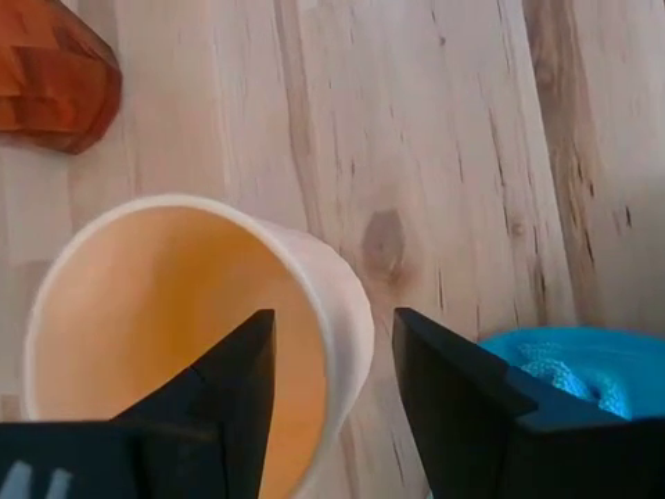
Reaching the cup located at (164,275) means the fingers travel 0.051 meters left, 0.002 meters up and 0.028 meters forward.
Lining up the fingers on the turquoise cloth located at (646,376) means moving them 0.103 meters right and 0.034 meters down.
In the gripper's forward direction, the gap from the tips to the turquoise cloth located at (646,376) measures 0.027 meters.
